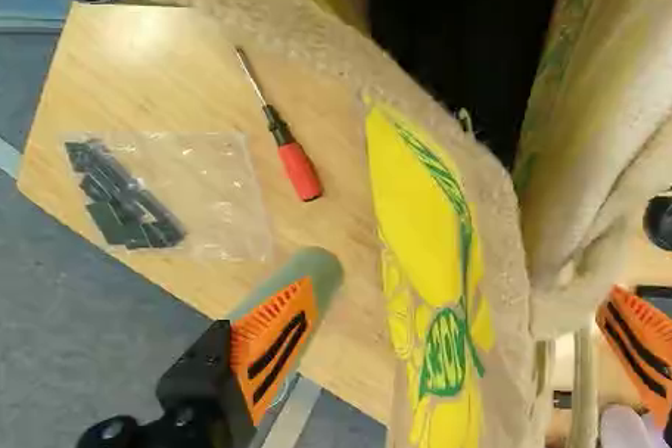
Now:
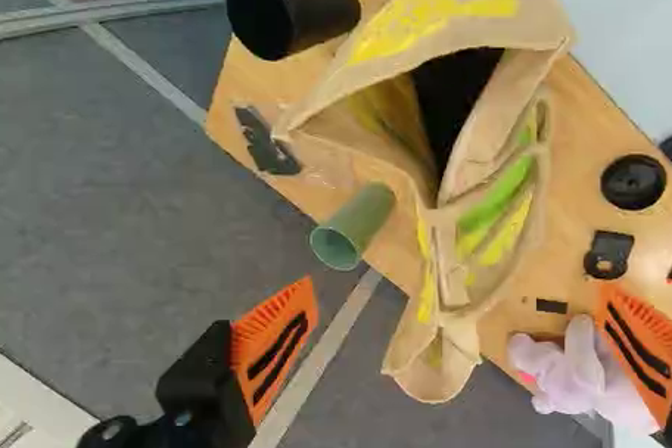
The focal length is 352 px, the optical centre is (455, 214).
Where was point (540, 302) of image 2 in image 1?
[556, 395]
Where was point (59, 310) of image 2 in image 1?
out of view
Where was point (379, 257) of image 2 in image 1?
[316, 361]
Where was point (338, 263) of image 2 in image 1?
hidden
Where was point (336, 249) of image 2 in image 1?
hidden
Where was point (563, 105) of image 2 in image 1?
hidden
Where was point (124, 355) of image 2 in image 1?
out of view
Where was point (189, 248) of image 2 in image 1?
out of view
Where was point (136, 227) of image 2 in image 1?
out of view
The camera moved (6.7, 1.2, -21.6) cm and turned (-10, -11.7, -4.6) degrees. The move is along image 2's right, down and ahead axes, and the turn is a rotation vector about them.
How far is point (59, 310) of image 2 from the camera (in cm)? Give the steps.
Same point in image 1: out of view, so can't triangulate
Depth by eye ≈ 49.7 cm
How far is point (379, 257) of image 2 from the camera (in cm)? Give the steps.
Same point in image 1: (316, 361)
Lens distortion: small
Corrected for the turn = (316, 361) rotated by (10, 11.7, 4.6) degrees = (391, 279)
Parallax in y = 279 - 257 = 22 px
Pixels from centre = 279 - 214 = 65 px
Depth = (focal length * move down - pixels from centre * move ahead) / parallax = (352 * 1.2 - 65 * (-21.6)) / 22 = (422.4 - (-1404)) / 22 = 1826.4 / 22 = 83.0 cm
